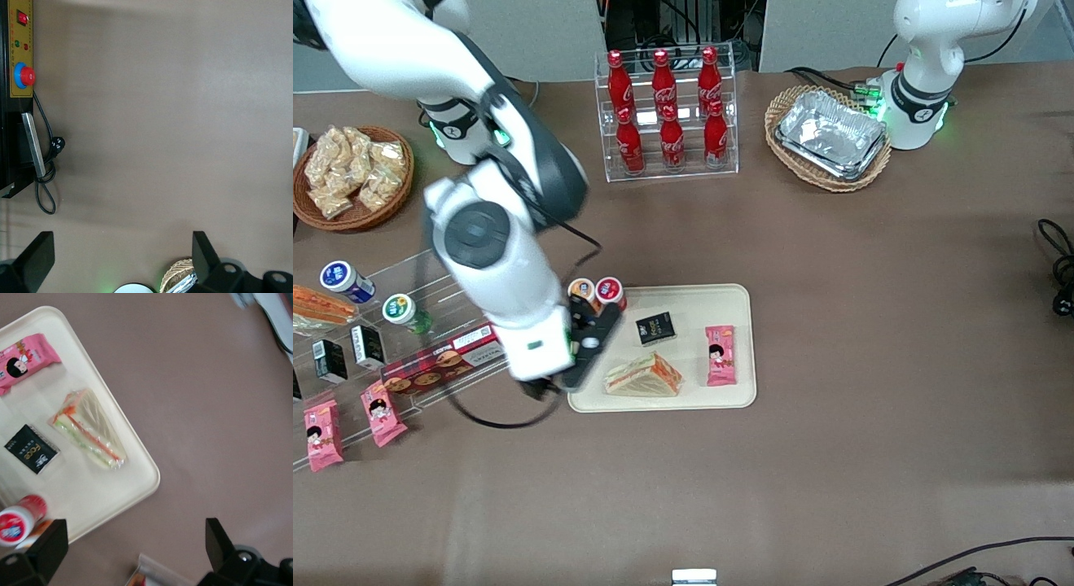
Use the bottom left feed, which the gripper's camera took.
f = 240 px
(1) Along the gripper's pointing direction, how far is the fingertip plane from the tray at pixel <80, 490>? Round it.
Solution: 27 centimeters
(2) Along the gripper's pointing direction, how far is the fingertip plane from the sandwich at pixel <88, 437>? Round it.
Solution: 20 centimeters
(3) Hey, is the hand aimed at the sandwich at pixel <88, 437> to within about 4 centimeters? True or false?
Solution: false
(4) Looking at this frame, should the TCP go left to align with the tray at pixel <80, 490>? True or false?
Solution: true
